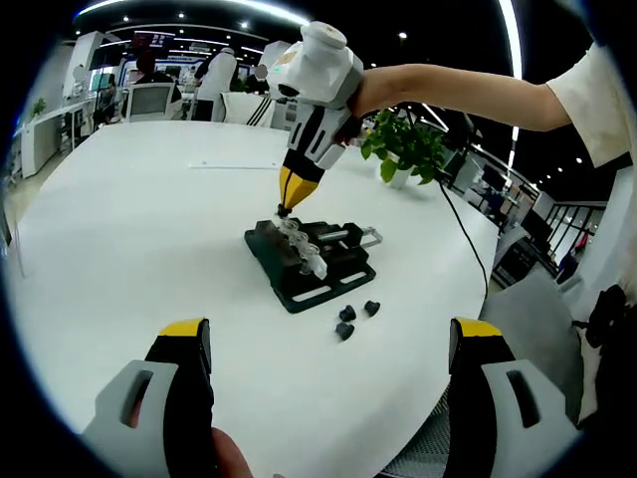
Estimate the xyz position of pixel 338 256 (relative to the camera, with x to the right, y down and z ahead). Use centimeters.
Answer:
(1.7, 3.1, 27.5)

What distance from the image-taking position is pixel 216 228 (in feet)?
0.896

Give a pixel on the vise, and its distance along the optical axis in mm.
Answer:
(314, 261), 222 mm

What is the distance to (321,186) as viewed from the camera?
0.542 metres

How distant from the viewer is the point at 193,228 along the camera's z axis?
25.4cm

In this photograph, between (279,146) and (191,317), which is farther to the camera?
(279,146)

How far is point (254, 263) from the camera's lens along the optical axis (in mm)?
249

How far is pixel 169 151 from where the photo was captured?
0.429 m

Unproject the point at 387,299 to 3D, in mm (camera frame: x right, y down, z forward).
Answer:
(86, 93, 276)

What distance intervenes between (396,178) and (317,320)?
67.6 cm

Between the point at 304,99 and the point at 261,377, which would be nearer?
the point at 261,377

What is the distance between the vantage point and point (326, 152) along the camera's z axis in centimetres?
19.3

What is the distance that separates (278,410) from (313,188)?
0.716ft

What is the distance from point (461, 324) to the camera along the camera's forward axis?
0.087 meters

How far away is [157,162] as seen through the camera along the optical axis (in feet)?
1.197

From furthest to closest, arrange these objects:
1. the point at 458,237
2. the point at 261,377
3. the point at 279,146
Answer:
the point at 279,146, the point at 458,237, the point at 261,377

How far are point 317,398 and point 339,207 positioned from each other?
388mm

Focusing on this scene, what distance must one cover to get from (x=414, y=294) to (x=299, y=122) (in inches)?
11.62
